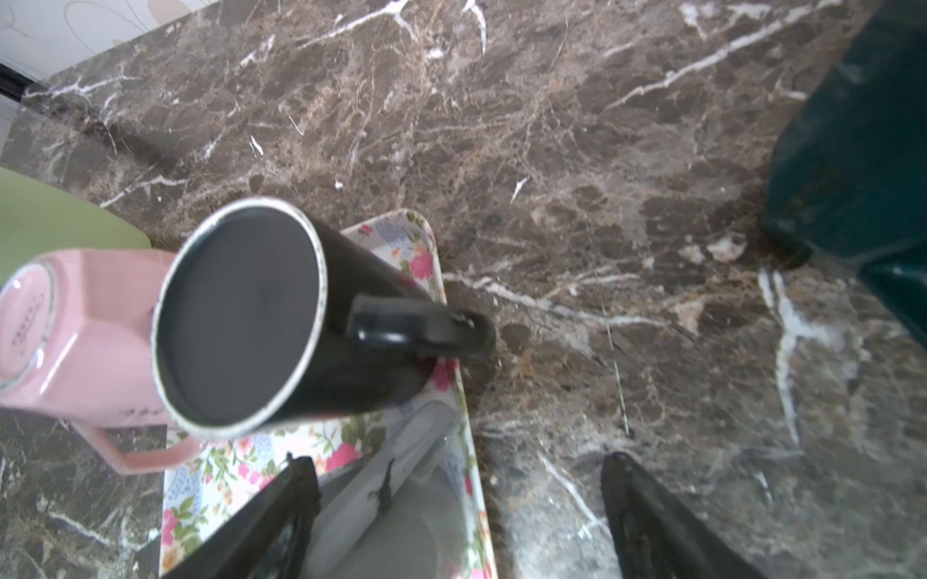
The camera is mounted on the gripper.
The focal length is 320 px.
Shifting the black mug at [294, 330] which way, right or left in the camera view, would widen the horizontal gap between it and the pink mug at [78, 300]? right
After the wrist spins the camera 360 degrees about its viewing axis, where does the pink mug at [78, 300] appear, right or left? left
